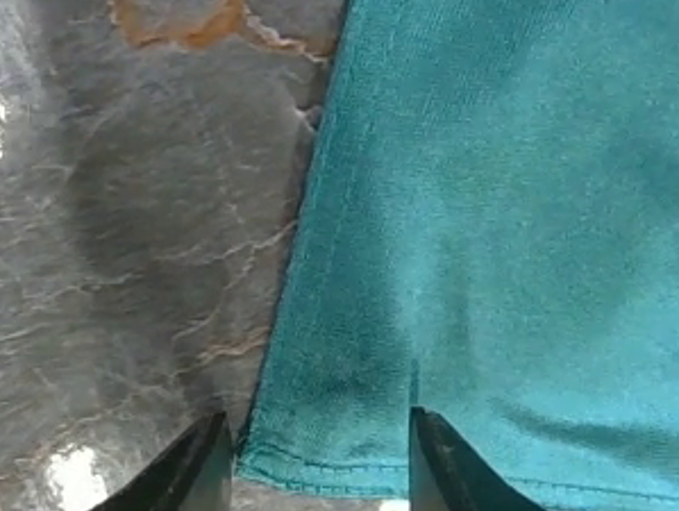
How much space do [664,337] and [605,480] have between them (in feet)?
0.11

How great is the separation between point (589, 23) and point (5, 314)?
0.306 feet

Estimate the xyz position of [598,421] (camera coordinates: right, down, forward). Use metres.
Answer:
(0.048, 0.031, 0.164)

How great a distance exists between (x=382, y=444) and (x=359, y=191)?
0.05 metres

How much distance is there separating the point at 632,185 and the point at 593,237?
10 mm

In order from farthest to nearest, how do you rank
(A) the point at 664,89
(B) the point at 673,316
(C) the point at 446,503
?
1. (B) the point at 673,316
2. (A) the point at 664,89
3. (C) the point at 446,503

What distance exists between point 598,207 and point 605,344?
0.03 m

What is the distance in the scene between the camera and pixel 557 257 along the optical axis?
14.4 cm

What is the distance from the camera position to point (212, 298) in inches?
5.36

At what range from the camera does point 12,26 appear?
0.366ft

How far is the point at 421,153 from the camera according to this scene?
13.0 cm

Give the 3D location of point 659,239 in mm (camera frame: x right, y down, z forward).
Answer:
(52, -2, 146)

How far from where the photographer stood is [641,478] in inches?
6.83

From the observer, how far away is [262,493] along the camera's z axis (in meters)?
0.16

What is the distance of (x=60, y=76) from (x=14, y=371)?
0.158 feet

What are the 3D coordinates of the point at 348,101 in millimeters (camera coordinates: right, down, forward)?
(1, -21, 124)

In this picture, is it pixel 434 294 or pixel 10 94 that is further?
pixel 434 294

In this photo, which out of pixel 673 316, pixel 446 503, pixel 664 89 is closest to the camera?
pixel 446 503

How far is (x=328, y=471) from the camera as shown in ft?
0.52

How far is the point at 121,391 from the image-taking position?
0.14 meters

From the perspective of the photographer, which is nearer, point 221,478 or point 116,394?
point 221,478

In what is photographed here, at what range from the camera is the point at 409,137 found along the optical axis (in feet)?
0.42
